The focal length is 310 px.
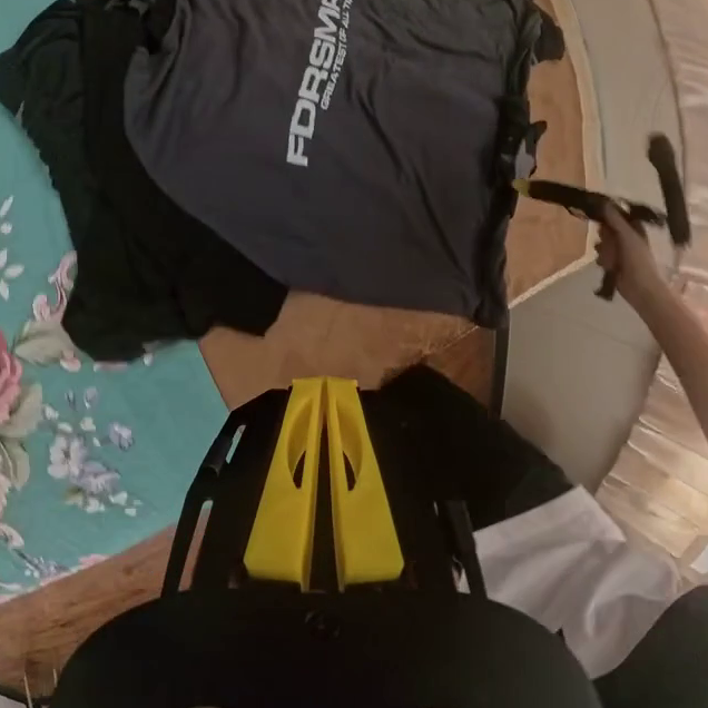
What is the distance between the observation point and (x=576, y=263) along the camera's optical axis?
0.59 metres

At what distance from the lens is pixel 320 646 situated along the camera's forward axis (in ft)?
0.12

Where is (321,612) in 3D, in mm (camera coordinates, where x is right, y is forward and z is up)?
(-5, 44, -46)

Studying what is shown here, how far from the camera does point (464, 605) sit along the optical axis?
4.6cm

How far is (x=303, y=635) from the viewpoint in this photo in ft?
0.13

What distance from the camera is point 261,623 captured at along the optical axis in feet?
0.13

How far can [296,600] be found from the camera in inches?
1.80

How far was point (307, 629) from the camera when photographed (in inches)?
1.60

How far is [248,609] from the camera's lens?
0.140 ft

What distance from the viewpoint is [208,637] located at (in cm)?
3.7
